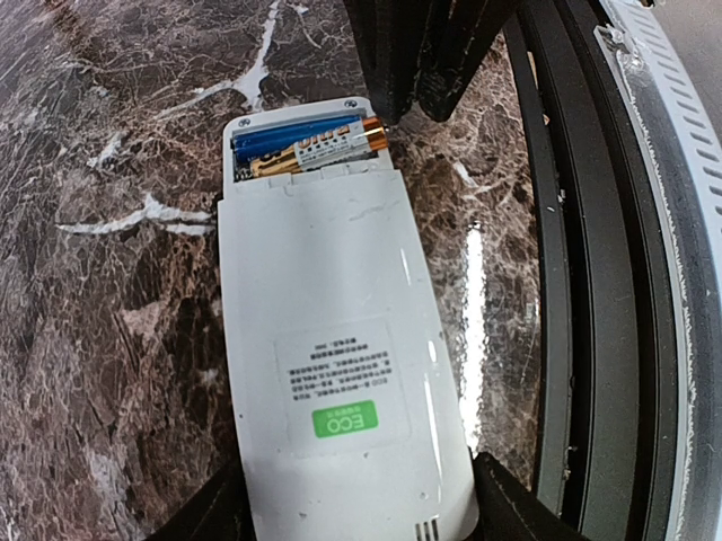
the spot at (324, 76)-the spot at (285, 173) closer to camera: The spot at (285, 173)
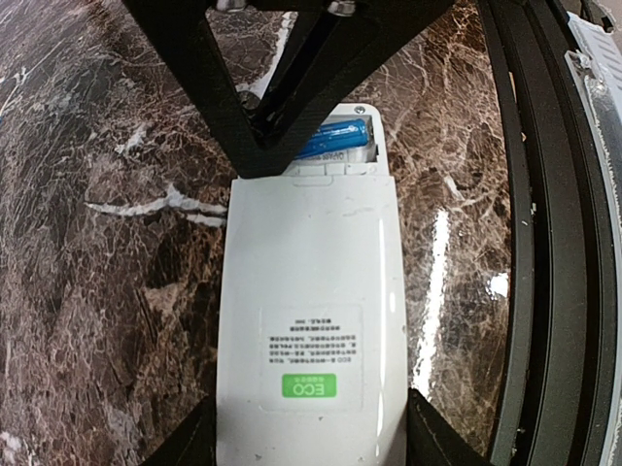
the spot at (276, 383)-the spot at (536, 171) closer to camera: The spot at (276, 383)
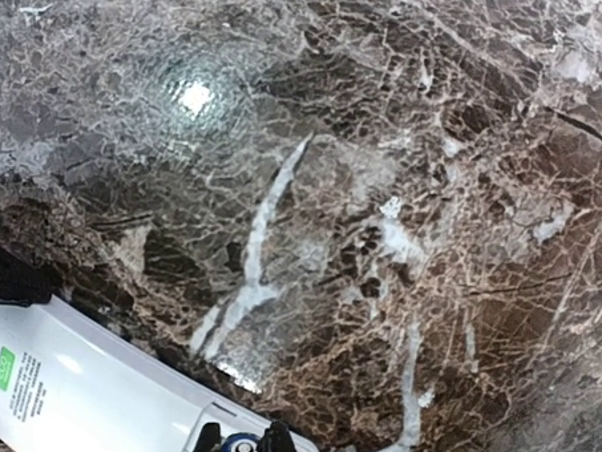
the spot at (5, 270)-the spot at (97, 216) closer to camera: The spot at (5, 270)
